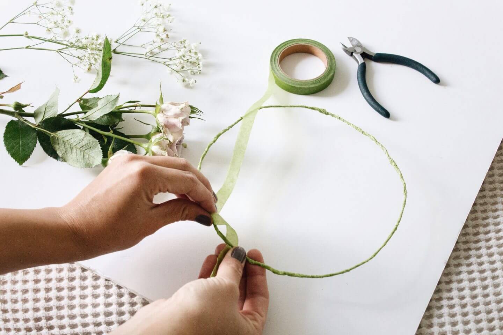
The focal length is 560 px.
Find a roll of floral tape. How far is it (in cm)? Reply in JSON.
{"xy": [300, 83], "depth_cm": 60.9}
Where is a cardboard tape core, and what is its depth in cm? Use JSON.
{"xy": [303, 51], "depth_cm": 64.6}
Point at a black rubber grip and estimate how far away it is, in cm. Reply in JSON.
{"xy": [407, 64], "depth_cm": 63.5}
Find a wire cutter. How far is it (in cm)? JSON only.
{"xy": [380, 57], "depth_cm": 63.7}
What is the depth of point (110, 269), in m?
0.544
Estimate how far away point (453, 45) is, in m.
0.656
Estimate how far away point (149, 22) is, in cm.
66.3
